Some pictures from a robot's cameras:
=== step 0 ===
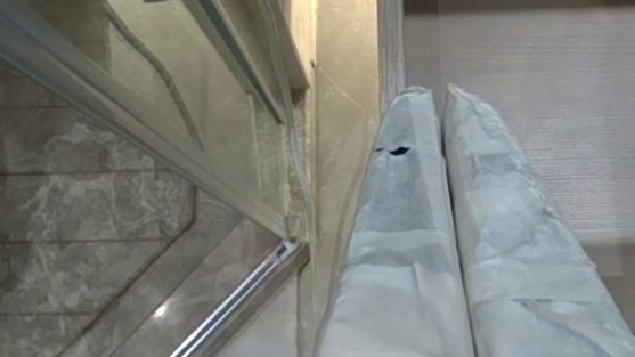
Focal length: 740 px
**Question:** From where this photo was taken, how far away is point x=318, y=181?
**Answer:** 33.4 inches

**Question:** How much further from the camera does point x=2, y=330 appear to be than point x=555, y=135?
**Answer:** 9.9 inches

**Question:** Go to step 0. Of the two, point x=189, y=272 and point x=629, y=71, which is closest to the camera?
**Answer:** point x=629, y=71

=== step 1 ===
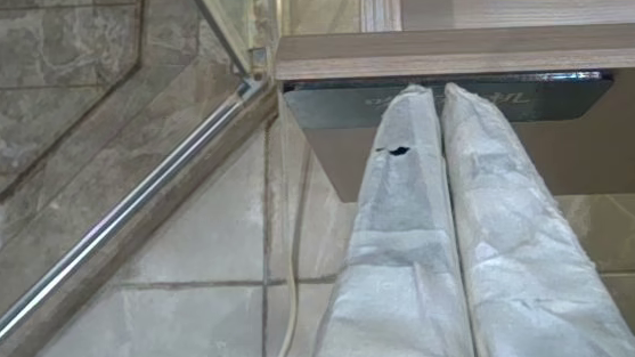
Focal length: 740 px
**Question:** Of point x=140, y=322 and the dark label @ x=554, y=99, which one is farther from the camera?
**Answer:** point x=140, y=322

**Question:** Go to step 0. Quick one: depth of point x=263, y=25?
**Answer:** 24.9 inches

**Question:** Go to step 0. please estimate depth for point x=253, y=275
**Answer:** 31.3 inches

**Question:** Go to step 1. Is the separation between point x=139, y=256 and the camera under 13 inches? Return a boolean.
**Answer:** false

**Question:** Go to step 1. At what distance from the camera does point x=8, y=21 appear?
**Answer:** 27.4 inches

